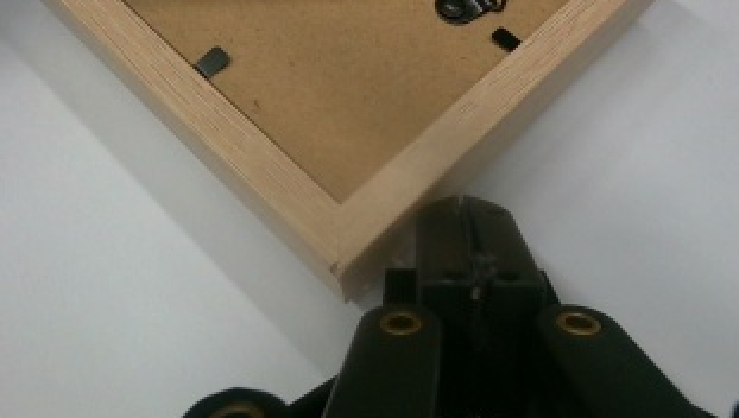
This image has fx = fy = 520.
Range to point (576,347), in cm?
Point (576,347) lies at roughly 6.2 centimetres from the camera.
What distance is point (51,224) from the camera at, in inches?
The z-distance from the camera to point (51,224) is 4.8 inches.
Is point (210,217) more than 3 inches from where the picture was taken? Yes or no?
Yes
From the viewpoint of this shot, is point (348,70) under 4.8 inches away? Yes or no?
Yes
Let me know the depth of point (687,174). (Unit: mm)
Point (687,174) sits 125 millimetres from the camera.
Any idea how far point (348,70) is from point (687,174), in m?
The distance of point (348,70) from point (687,174) is about 0.092 metres.
